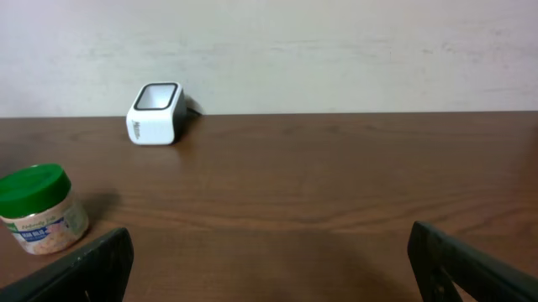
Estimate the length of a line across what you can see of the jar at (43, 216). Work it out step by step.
Physical span ≈ 9.8 cm
Opposite edges: (21, 170), (60, 250)
Apparent span = √((60 - 21)² + (250 - 170)²) = 89 px
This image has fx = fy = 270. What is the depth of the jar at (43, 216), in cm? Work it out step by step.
Depth = focal length × physical span / apparent span = 270 × 9.8 / 89 = 29.7 cm
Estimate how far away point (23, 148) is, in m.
0.523
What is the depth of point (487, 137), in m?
0.481
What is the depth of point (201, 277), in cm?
26.9
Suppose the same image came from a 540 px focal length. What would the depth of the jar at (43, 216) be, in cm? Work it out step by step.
Depth = focal length × physical span / apparent span = 540 × 9.8 / 89 = 59.5 cm
